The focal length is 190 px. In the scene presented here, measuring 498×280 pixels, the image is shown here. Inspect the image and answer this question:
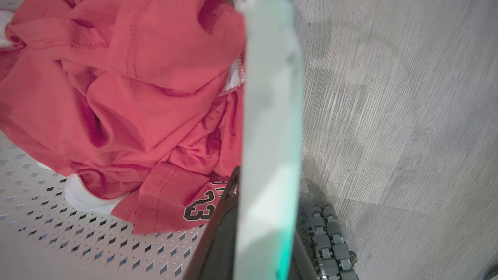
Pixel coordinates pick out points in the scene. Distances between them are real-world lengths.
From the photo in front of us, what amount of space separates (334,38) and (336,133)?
0.171 m

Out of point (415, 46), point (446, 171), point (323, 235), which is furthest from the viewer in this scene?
point (446, 171)

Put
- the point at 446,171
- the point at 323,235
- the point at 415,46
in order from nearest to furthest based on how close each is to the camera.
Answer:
the point at 323,235 < the point at 415,46 < the point at 446,171

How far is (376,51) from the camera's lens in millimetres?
327

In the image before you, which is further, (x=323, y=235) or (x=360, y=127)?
(x=360, y=127)

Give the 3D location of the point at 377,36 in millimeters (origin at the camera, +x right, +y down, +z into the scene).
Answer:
(223, -175, 321)

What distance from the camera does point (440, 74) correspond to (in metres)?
0.320

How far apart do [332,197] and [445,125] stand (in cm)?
25.1

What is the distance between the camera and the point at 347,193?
0.398 m

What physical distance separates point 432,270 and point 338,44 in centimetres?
54.4

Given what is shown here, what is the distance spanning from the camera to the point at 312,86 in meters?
0.358

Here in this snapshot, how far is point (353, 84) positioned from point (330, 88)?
40mm

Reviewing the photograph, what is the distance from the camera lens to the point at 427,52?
31.4 cm

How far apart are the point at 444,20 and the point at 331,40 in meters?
0.185

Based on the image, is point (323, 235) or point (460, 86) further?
point (460, 86)

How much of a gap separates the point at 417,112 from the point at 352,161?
14.4cm

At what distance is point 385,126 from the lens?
359mm

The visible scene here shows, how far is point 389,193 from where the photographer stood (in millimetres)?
385

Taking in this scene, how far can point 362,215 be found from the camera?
1.331 feet

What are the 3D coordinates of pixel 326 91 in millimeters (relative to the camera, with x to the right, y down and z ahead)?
(148, -90, 359)

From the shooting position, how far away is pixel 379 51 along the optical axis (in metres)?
0.326

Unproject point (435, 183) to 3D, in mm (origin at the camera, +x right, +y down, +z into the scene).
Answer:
(374, 88, 366)
